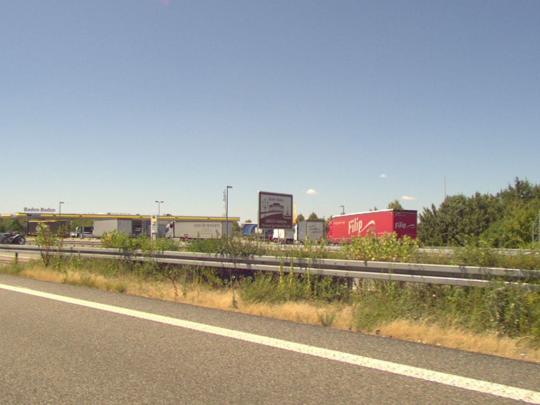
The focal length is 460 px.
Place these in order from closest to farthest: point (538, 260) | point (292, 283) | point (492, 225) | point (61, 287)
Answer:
point (538, 260), point (292, 283), point (61, 287), point (492, 225)

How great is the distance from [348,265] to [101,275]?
279 inches

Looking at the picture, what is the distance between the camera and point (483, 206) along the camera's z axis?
156 feet

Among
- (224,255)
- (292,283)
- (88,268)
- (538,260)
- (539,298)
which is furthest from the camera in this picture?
(88,268)

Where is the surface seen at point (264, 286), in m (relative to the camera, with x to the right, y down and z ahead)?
(-0.13, 1.85, 10.42)

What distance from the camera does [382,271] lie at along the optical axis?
26.1 feet

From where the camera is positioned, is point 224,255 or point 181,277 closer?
point 224,255

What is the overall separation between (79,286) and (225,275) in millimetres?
3767

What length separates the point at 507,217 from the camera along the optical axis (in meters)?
42.4

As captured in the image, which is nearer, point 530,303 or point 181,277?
point 530,303

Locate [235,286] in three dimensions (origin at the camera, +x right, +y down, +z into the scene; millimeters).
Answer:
(-801, 1865, 10531)

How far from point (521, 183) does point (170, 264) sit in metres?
47.0

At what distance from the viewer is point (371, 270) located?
8.20 metres

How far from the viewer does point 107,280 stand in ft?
38.1

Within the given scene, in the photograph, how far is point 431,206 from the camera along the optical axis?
52.4 meters

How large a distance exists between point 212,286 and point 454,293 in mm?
5233

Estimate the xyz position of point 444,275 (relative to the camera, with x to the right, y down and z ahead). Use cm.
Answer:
(277, 113, 740)

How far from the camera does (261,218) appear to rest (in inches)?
1391

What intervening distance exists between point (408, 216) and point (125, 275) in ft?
115

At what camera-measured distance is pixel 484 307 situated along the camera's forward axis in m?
6.85

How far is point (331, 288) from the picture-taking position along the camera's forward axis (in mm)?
8682

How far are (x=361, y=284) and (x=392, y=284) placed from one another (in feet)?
2.37

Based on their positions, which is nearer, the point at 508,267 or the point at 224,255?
the point at 508,267
